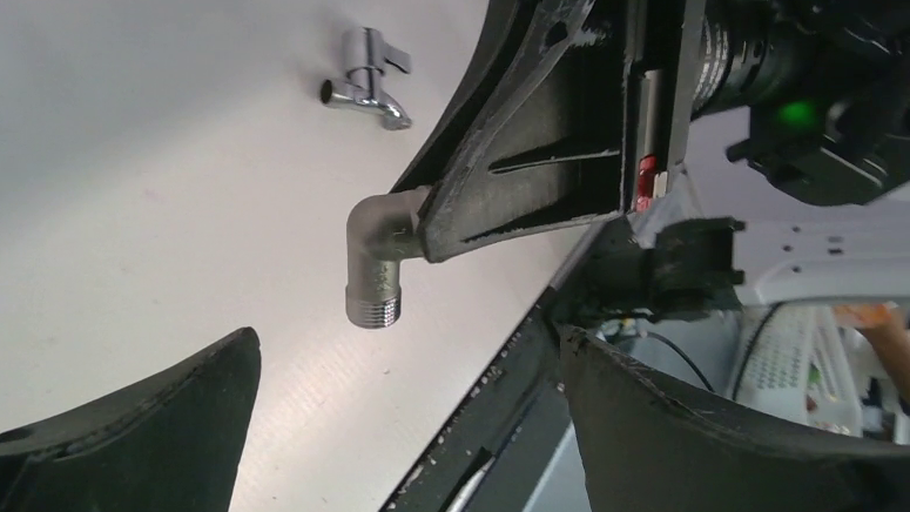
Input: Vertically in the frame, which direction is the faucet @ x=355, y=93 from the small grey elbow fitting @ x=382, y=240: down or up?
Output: up
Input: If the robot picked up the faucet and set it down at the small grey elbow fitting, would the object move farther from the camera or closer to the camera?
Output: closer
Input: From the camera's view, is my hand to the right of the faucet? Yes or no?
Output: Yes
